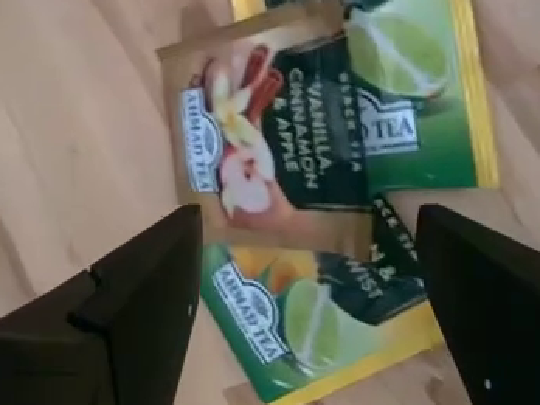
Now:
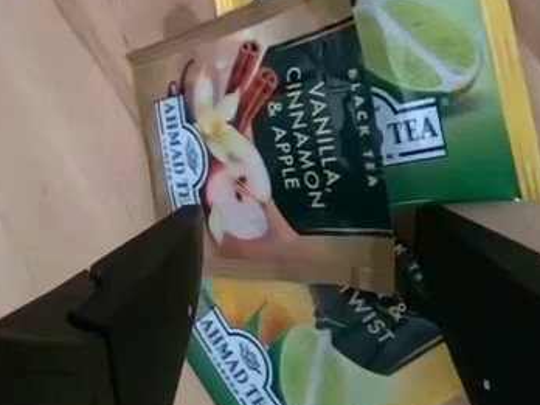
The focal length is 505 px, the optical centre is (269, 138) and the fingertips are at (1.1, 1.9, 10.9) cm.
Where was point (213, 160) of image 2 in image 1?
[227, 144]
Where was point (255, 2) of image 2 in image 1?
[267, 12]
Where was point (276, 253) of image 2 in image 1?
[278, 225]
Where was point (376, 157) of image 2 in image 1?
[360, 147]
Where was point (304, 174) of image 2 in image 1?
[302, 159]
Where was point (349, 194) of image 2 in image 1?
[338, 177]
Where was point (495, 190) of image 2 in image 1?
[458, 178]
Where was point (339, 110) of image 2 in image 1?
[332, 108]
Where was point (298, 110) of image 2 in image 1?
[298, 106]
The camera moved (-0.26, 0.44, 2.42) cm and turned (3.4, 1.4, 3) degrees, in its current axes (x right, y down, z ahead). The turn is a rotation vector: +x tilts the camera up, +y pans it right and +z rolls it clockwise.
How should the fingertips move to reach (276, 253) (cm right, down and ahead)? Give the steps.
In image 1: (278, 225)
Lens distortion: small
Corrected for the turn = (278, 225) rotated by (-3.4, -1.4, -3) degrees = (271, 256)
Shift in x = 271 − 276 = -5 px, too small to triangulate
Depth ≈ 12.4 cm
Right of the camera = (x − centre x) × depth / focal length = (276 − 269) × 12.4 / 505 = 0.2 cm
Down from the camera = (y − centre y) × depth / focal length = (253 − 138) × 12.4 / 505 = 2.8 cm
Offset = (right, down, depth) − fingertips = (0.2, 2.8, 12.4) − (1.1, 1.9, 10.9) = (-0.9, 0.9, 1.5) cm
Between the fingers? maybe
